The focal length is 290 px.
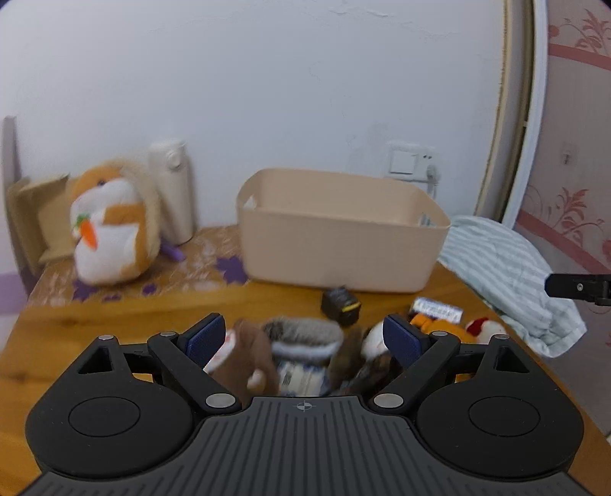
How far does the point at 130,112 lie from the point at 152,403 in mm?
501

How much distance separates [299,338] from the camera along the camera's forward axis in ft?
0.879

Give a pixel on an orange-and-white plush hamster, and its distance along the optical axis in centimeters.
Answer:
[110, 233], 30.6 centimeters

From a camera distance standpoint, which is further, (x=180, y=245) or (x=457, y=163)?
(x=457, y=163)

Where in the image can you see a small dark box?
(340,301)

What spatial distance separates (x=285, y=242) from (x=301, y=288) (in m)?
0.082

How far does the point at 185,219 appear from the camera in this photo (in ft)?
1.505

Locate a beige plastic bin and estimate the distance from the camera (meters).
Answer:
[340,236], 0.337 meters

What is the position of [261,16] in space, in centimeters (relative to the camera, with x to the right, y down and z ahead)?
(-7.5, -40.5, 36.7)

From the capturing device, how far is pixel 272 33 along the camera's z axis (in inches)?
15.37

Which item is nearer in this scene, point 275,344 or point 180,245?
point 275,344

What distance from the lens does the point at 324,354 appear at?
26.5cm

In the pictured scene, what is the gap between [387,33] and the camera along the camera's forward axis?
0.442 m

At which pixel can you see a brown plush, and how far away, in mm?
(248, 355), 210 mm

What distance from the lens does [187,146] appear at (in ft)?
1.479

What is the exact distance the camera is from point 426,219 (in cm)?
45.6

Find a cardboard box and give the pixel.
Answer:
(34, 217)

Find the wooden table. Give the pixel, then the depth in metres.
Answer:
[114,316], 0.308 metres

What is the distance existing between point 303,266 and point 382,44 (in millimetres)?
476

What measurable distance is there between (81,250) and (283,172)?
357 millimetres

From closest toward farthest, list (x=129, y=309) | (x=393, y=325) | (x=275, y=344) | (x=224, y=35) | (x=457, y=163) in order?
(x=393, y=325) → (x=275, y=344) → (x=129, y=309) → (x=224, y=35) → (x=457, y=163)

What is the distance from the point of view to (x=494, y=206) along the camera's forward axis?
0.785 meters

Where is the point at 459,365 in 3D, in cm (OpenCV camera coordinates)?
(5.4, 4.0, 8.3)
